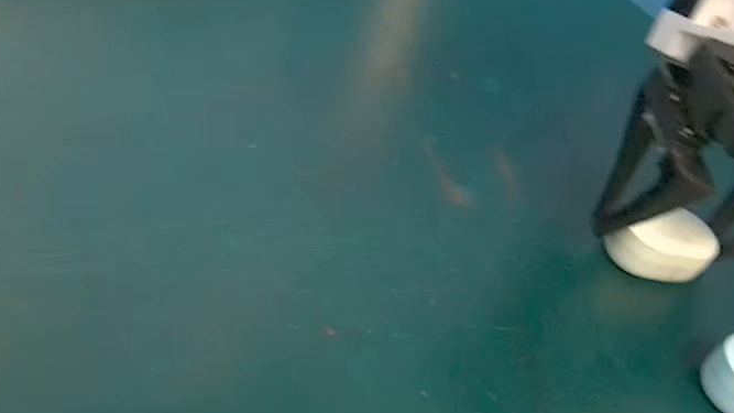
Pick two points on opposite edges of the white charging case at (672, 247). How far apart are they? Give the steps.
Real size: about 5.6 cm
Edges: (617, 267), (713, 233)
Size in pixels = sqrt((713 - 617)^2 + (267 - 233)^2) = 102 px
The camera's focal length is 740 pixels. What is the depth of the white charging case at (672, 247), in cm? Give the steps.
Depth = focal length * real size / size in pixels = 740 * 5.6 / 102 = 40.6 cm
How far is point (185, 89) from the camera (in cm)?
42.1
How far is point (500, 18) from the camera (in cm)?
56.8
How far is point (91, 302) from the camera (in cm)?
32.2
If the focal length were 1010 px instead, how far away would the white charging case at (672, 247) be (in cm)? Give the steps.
Depth = focal length * real size / size in pixels = 1010 * 5.6 / 102 = 55.5 cm
